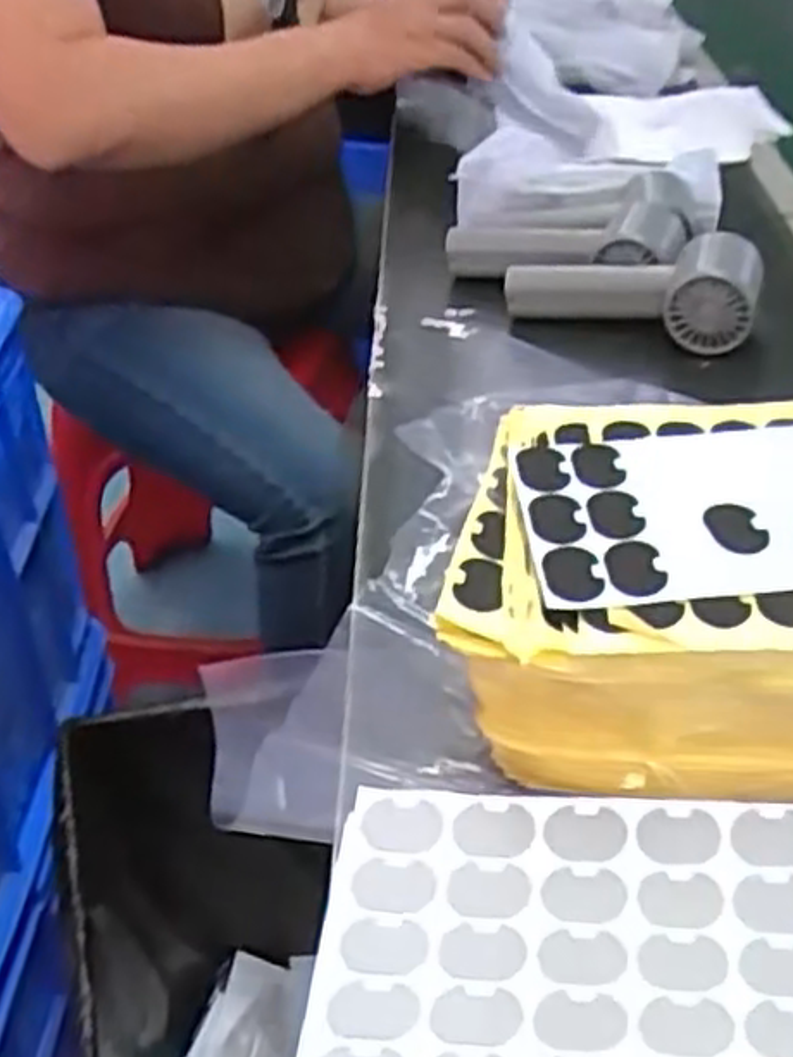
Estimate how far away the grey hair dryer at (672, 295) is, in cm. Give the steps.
Opposite edges: (508, 313), (764, 267)
True size ~ 16.1 cm
Size in pixels = sqrt((764 - 508)**2 + (313 - 267)**2) = 260 px
Focal length ~ 1110 px
Distance = focal length * true size / size in pixels = 1110 * 16.1 / 260 = 68.7 cm
